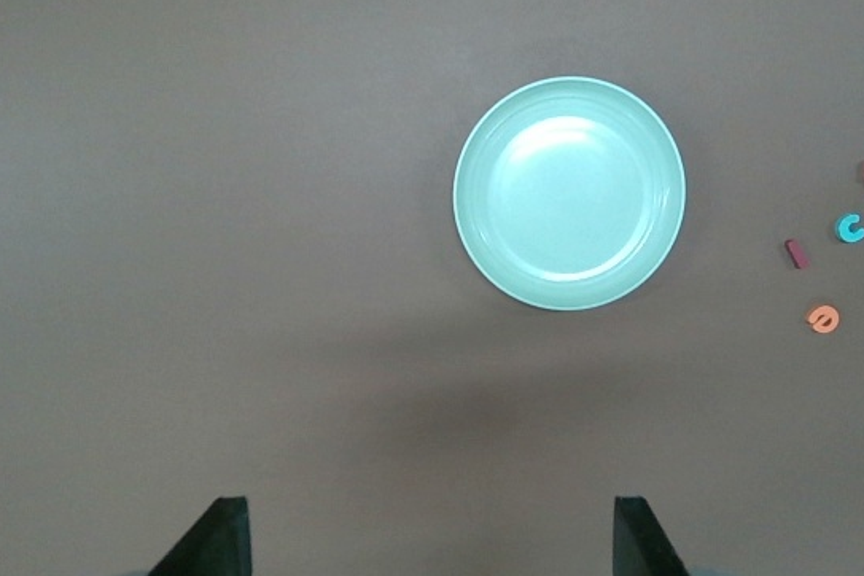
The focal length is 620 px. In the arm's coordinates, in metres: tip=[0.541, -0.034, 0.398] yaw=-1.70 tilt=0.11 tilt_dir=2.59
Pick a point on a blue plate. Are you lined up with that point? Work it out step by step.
Blue plate: at (568, 182)
Going straight down, the gripper lands at: (479, 269)
Gap right in the picture: about 0.079 m
Gap up in the picture: about 0.072 m
Picture right, in the arm's axes = (cos(yaw), sin(yaw)) = (cos(-1.70), sin(-1.70)) = (-0.129, -0.992)
Picture up, in the arm's axes = (-sin(yaw), cos(yaw)) = (0.992, -0.129)
Move = gap right * picture right + gap up * picture up = 0.079 * (-0.129, -0.992) + 0.072 * (0.992, -0.129) = (0.061, -0.088) m
Target = tip + move = (0.541, -0.034) + (0.061, -0.088) = (0.602, -0.122) m
Distance to move = sqrt(0.061^2 + (-0.088)^2) = 0.107 m
Lined up (within 0.02 m)? 0.107 >= 0.02, so no
